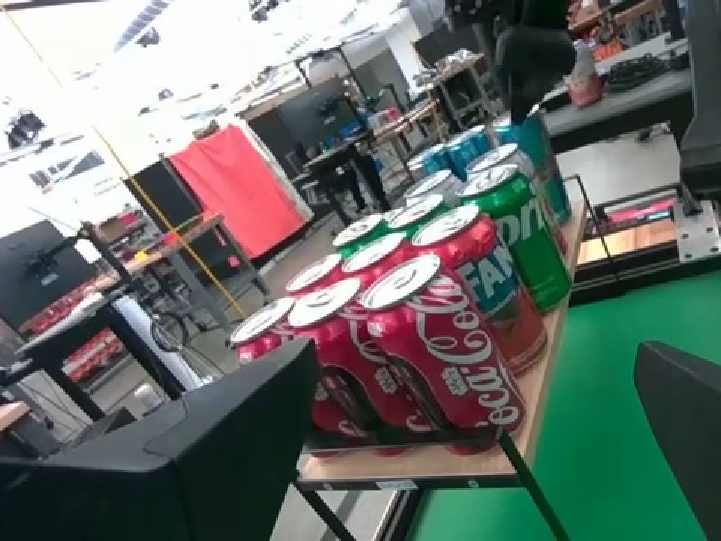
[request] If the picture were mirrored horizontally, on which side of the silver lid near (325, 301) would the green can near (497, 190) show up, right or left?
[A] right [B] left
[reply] [B] left
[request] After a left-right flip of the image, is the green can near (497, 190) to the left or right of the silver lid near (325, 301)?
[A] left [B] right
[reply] [A] left
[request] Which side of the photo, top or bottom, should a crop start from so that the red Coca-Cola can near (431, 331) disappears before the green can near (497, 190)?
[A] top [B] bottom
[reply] [B] bottom
